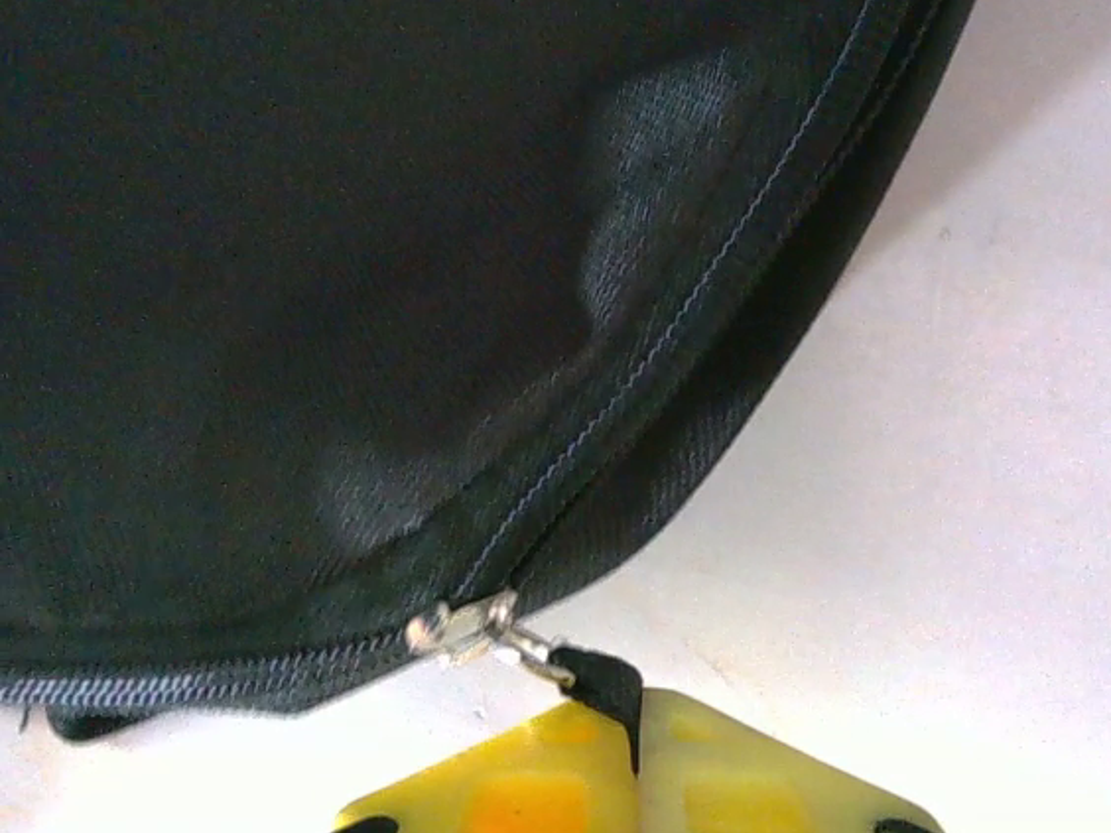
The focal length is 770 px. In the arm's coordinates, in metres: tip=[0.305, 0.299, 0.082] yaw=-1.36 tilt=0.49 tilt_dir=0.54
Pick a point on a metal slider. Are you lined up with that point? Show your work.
Metal slider: pixel (463, 629)
Going straight down, the gripper lands at: (689, 624)
Offset right in the image ≈ -0.028 m
Offset up in the image ≈ 0.009 m
Image right, in the arm's axes = (cos(yaw), sin(yaw)) = (cos(-1.36), sin(-1.36)) = (0.209, -0.978)
Image up, in the arm's axes = (-sin(yaw), cos(yaw)) = (0.978, 0.209)
Move = offset right × image right + offset up × image up = -0.028 × (0.209, -0.978) + 0.009 × (0.978, 0.209) = (0.003, 0.029) m
New position = tip + move = (0.305, 0.299) + (0.003, 0.029) = (0.308, 0.328) m
Distance to move = √(0.003² + 0.029²) = 0.029 m
Lined up (within 0.02 m)? 0.029 ≥ 0.02, so no
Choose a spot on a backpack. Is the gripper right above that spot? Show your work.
Backpack: pixel (396, 282)
Going straight down, the gripper lands at: (689, 624)
Offset right in the image ≈ -0.057 m
Offset up in the image ≈ 0.068 m
Image right, in the arm's axes = (cos(yaw), sin(yaw)) = (cos(-1.36), sin(-1.36)) = (0.209, -0.978)
Image up, in the arm's axes = (-sin(yaw), cos(yaw)) = (0.978, 0.209)
Move = offset right × image right + offset up × image up = -0.057 × (0.209, -0.978) + 0.068 × (0.978, 0.209) = (0.055, 0.070) m
New position = tip + move = (0.305, 0.299) + (0.055, 0.070) = (0.360, 0.369) m
Distance to move = √(0.055² + 0.070²) = 0.089 m
Lined up (within 0.02 m)? 0.089 ≥ 0.02, so no
